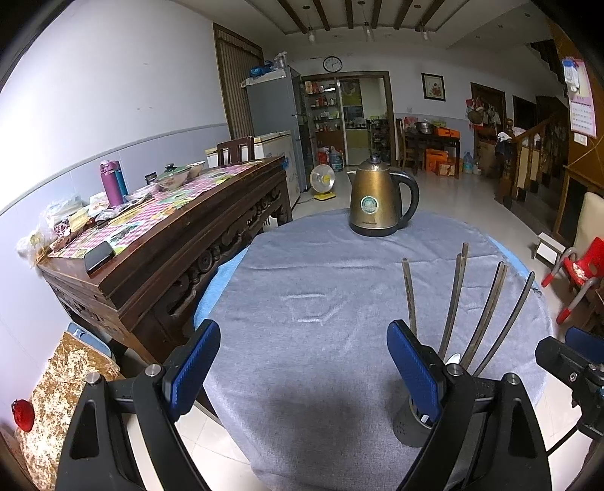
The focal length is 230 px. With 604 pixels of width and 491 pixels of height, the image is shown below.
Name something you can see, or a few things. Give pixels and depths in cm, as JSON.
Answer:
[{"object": "chopsticks", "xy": [457, 295], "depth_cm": 16.6}, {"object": "carved wooden sideboard", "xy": [170, 242], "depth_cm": 42.7}, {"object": "holder", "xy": [410, 427], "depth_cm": 19.7}]

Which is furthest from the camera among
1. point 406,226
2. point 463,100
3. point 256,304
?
point 463,100

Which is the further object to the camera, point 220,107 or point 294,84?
point 294,84

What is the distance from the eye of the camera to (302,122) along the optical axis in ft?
9.444

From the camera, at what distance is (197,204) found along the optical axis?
500 mm

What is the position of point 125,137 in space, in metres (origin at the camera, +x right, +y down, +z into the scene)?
(-1.148, -0.798, 1.028)

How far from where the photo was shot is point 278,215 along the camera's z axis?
107.7cm

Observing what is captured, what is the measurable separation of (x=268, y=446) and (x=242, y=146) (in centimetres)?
159.2

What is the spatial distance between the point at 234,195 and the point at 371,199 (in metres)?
0.406

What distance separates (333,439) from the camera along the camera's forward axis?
0.774ft

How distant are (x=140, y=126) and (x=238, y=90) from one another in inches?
69.45

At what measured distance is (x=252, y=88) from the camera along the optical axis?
7.913 feet

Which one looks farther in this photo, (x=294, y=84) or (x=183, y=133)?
(x=294, y=84)

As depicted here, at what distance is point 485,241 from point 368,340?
0.540 m

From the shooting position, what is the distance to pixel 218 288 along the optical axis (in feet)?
1.766

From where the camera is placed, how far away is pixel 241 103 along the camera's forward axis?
7.932 feet

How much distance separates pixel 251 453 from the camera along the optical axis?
0.797 feet

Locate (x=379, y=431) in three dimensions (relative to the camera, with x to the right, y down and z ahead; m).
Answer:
(0.104, 0.229, 0.234)
